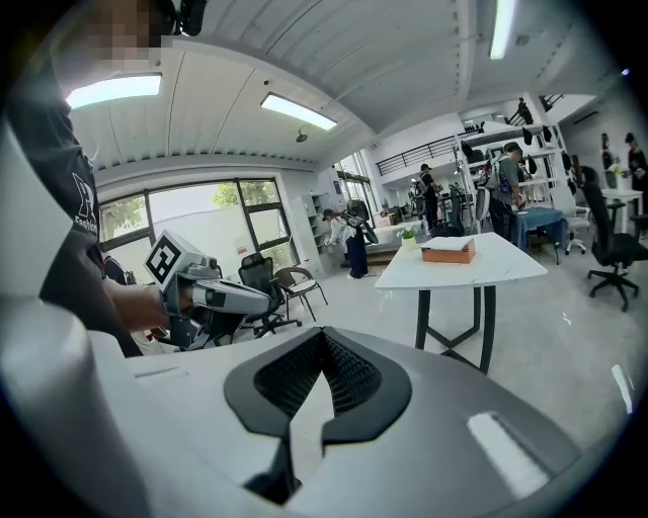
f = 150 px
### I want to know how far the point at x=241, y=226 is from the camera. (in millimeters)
2769 mm

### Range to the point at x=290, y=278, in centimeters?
215.4 cm

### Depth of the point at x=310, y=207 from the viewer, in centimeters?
318.1 cm

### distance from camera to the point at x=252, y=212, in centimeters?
293.6 cm

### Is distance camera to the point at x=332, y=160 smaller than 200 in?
yes

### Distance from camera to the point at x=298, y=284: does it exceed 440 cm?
no

